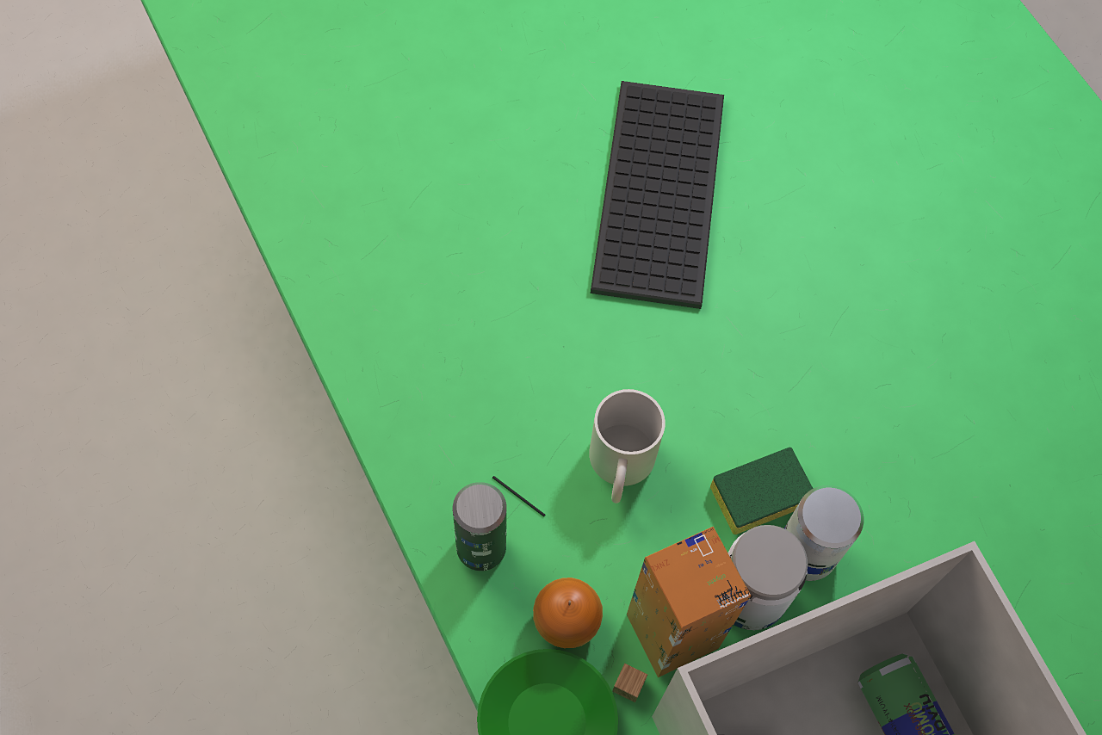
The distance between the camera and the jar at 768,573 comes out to four feet.
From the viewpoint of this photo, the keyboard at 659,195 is five feet away.
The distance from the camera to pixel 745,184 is five feet.
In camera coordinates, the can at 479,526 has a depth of four feet.
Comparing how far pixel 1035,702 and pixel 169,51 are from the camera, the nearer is pixel 1035,702.
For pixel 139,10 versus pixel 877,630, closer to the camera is pixel 877,630.
